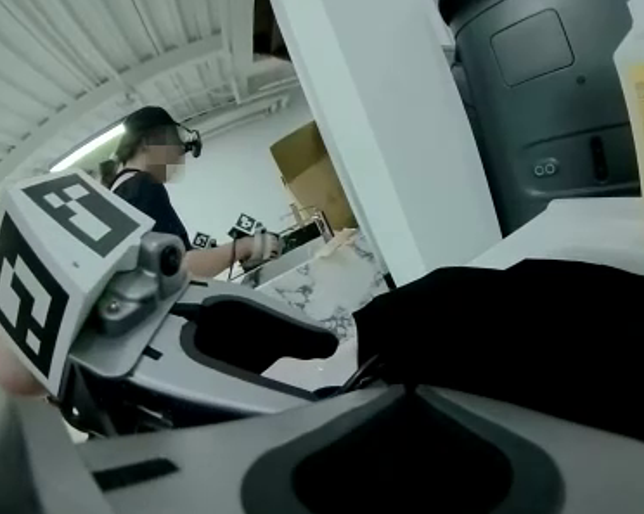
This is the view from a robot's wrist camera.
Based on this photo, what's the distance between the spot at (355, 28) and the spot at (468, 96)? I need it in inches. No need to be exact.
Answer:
I'd say 13 inches.
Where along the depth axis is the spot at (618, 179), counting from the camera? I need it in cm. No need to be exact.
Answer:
The spot at (618, 179) sits about 27 centimeters away.
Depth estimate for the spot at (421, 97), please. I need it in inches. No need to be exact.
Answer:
That's 18 inches.
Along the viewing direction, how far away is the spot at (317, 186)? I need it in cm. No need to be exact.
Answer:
It's 164 centimeters away.
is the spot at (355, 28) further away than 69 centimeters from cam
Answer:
No.
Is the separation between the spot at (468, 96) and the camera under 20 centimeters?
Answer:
No.
